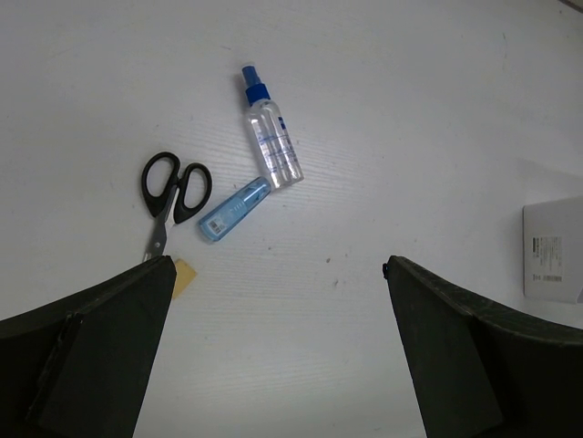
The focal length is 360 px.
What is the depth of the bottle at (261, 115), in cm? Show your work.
Real size ~ 12.6 cm
Endpoints: (244, 68), (288, 185)
Apparent size = sqrt((288 - 244)**2 + (185 - 68)**2) = 125 px
Distance = focal length * real size / apparent size = 360 * 12.6 / 125 = 36.3 cm
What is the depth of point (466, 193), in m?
0.495
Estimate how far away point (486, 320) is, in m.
0.079
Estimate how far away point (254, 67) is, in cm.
36.3
